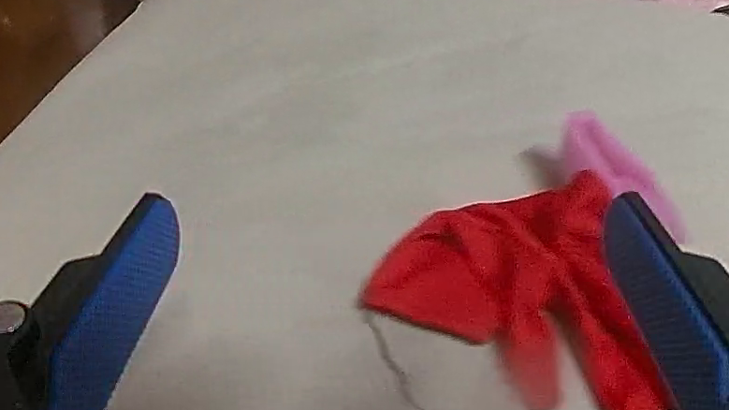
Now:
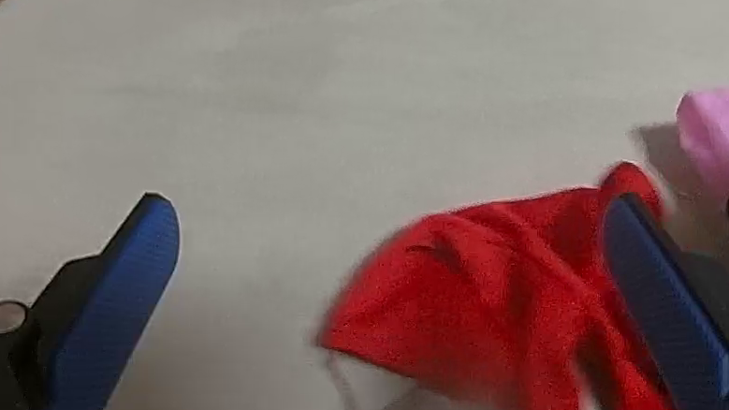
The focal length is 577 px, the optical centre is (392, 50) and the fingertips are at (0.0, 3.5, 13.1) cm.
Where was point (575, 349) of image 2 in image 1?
[547, 301]
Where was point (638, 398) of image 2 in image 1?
[601, 340]
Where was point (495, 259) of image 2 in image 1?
[489, 242]
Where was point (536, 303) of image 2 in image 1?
[519, 271]
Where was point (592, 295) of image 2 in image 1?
[560, 262]
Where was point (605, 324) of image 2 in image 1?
[569, 282]
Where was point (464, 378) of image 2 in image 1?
[466, 324]
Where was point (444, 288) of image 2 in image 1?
[450, 263]
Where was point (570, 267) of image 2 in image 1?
[543, 245]
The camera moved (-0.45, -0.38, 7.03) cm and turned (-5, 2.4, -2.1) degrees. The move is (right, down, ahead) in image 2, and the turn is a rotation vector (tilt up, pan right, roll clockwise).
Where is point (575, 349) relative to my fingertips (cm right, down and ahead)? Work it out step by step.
Same point in image 1: (547, 301)
Lens distortion: too large to triangulate
Depth ~ 14.5 cm
Right of the camera ~ 5.3 cm
Down from the camera ~ 8.7 cm
Offset = (right, down, depth) - fingertips = (5.3, 8.7, 14.5) - (0.0, 3.5, 13.1) = (5.3, 5.2, 1.4) cm
If I closed now, would that point be between the fingertips? no
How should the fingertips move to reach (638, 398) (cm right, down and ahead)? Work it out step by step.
Same point in image 1: (601, 340)
Lens distortion: too large to triangulate
Depth ~ 13.5 cm
Right of the camera ~ 7.2 cm
Down from the camera ~ 10.2 cm
Offset = (right, down, depth) - fingertips = (7.2, 10.2, 13.5) - (0.0, 3.5, 13.1) = (7.2, 6.7, 0.4) cm
If I closed now, would that point be between the fingertips? no
